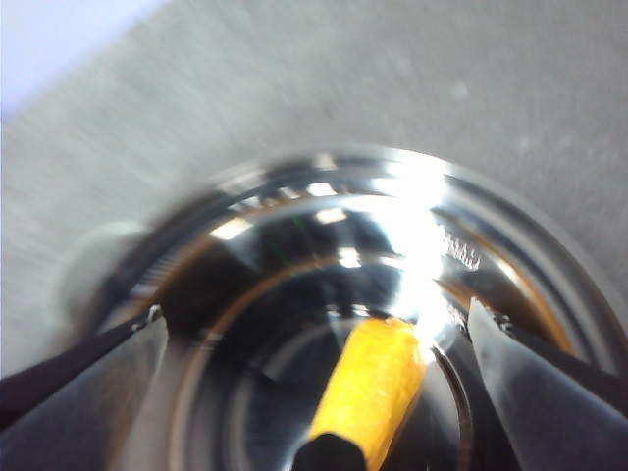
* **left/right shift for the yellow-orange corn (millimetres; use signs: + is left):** -24
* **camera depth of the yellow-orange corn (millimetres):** 209
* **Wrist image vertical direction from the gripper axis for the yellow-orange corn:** down
